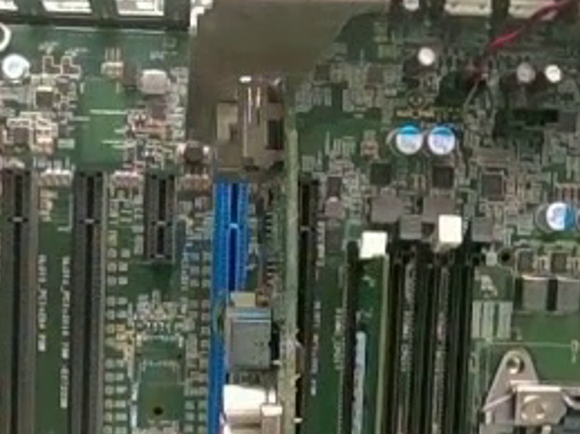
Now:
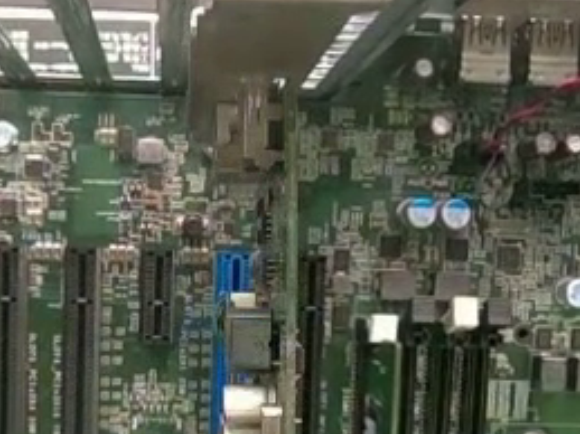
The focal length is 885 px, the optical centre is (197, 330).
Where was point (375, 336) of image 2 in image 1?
[365, 253]
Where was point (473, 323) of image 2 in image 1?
[457, 240]
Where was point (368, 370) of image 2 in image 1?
[359, 287]
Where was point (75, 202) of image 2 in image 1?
[83, 131]
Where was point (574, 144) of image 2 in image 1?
[552, 74]
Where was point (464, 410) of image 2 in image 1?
[450, 329]
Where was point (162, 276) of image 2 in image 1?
[165, 198]
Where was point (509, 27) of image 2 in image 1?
out of view
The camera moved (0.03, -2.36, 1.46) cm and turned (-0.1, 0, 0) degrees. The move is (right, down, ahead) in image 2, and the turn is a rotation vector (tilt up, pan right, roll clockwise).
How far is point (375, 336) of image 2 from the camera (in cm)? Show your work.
In image 1: (365, 253)
Lens distortion: small
With the camera's turn undone = (365, 253) rotated by (0.1, 0, 0) degrees = (365, 251)
Disparity in y = 251 − 336 = -85 px
Pixels from centre = 251 − 330 = -79 px
Depth = (focal length × move down − pixels from centre × move ahead) ÷ disparity = (885 × (-2.36) − (-79) × 1.46) ÷ (-85) = (-2088.6 − (-115.34)) ÷ (-85) = -1973.26 ÷ (-85) = 23.2 cm
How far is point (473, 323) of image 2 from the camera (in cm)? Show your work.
In image 1: (457, 240)
Lens distortion: small
With the camera's turn undone = (457, 240) rotated by (0.1, 0, 0) degrees = (457, 238)
Disparity in y = 238 − 323 = -85 px
Pixels from centre = 238 − 330 = -92 px
Depth = (focal length × move down − pixels from centre × move ahead) ÷ disparity = (885 × (-2.36) − (-92) × 1.46) ÷ (-85) = (-2088.6 − (-134.32)) ÷ (-85) = -1954.28 ÷ (-85) = 23.0 cm
